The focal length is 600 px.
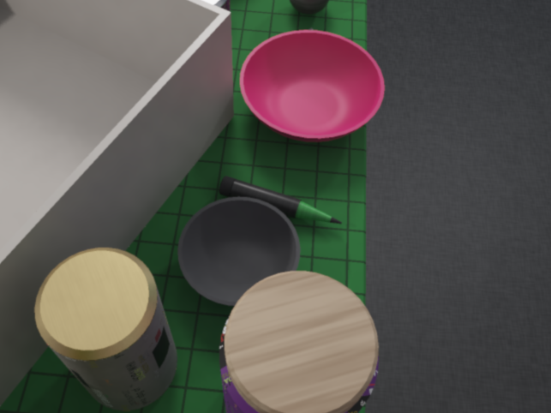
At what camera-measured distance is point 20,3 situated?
0.59m

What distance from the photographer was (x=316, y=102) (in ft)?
1.84

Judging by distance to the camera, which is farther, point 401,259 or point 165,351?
point 401,259

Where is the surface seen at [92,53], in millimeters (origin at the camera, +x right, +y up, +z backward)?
(-178, 149, -584)

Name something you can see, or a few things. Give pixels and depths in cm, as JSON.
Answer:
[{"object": "jar", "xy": [298, 350], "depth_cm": 30.1}, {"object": "bowl", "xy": [311, 85], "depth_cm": 57.2}, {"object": "marker", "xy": [273, 199], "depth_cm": 49.0}]

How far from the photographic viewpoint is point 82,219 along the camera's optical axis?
39.7 cm

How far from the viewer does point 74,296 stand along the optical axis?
0.33 metres

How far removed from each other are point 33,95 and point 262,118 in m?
0.22

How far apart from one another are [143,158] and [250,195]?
0.10m

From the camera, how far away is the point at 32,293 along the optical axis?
15.06 inches

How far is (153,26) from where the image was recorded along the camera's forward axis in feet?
1.65

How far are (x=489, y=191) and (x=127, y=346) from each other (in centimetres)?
120.4

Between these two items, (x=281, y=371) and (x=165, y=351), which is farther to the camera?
(x=165, y=351)

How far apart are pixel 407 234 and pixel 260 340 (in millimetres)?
1048

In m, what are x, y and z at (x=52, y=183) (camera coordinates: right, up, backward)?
(-0.187, 0.019, -0.504)

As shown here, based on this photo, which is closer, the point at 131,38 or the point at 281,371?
the point at 281,371

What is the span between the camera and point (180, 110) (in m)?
0.45

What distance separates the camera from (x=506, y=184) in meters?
1.39
